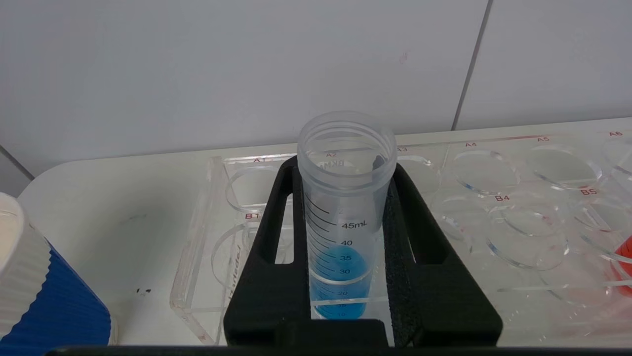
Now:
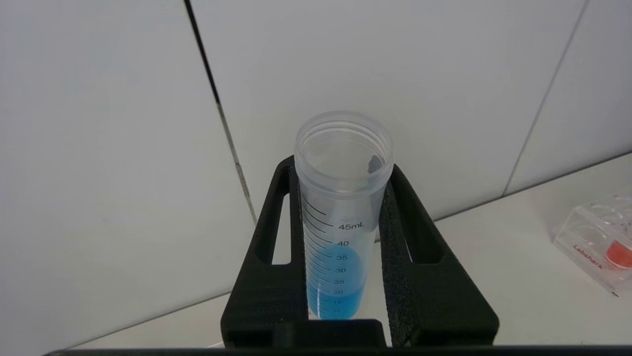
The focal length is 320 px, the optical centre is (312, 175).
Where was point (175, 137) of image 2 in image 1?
out of view
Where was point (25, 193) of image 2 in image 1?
out of view
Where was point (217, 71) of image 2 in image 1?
out of view
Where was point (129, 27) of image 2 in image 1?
out of view
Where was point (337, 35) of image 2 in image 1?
out of view
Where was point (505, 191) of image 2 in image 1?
out of view
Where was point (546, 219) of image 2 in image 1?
out of view
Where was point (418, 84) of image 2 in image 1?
out of view
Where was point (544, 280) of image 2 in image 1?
out of view
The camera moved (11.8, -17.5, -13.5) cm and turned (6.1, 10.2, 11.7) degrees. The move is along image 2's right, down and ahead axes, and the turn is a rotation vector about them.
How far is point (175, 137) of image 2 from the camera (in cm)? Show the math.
In image 1: out of view, so can't triangulate
Depth by eye ≈ 27.9 cm
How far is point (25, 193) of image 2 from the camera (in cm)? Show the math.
In image 1: out of view, so can't triangulate
Depth by eye ≈ 26.5 cm
